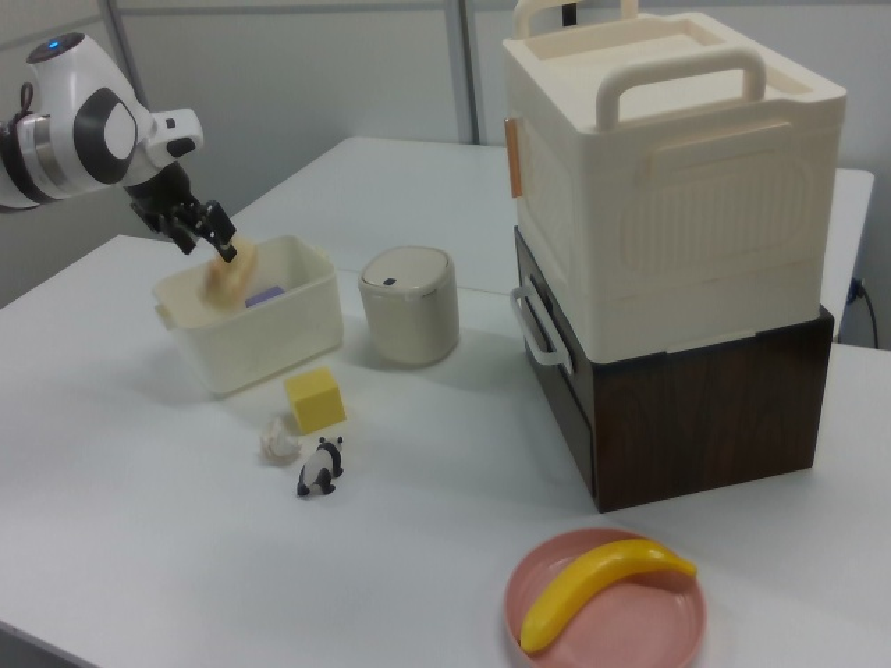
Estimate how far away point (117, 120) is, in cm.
93.4
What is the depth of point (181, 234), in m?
1.203
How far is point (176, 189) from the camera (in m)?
1.085
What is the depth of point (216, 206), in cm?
110.9
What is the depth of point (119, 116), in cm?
93.7
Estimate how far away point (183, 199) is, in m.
1.098
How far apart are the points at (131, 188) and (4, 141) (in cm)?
17.7
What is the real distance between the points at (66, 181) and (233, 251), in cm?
28.9
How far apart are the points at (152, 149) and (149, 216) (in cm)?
16.6
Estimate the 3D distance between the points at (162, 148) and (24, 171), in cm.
17.0
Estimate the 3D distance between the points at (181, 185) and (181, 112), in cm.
9.2
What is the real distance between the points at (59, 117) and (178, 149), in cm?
16.5
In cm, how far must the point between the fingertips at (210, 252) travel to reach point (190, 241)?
3.9
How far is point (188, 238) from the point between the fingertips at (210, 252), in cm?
4.0
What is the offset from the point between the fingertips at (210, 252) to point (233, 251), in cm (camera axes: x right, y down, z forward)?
3.9, 0.1, -2.9
